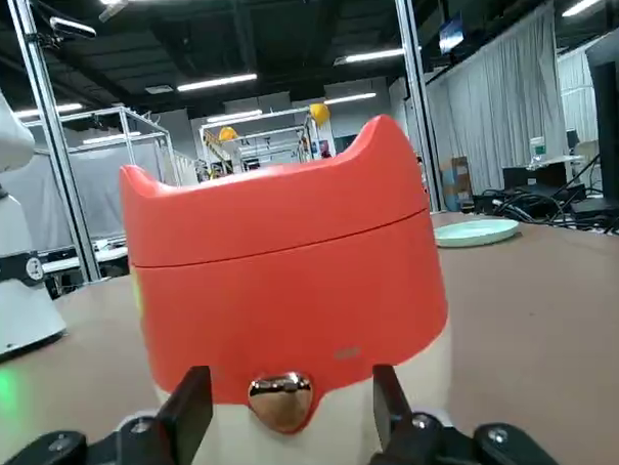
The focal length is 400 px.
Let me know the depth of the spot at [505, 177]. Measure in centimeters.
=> Around 127.0 cm
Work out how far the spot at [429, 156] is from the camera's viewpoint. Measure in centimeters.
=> Around 131.1 cm
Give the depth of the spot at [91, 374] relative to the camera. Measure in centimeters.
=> Around 48.1 cm
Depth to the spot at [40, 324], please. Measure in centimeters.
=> Around 62.7 cm
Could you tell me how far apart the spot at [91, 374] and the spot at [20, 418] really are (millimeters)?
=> Around 89 mm
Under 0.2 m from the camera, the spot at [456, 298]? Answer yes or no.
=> No
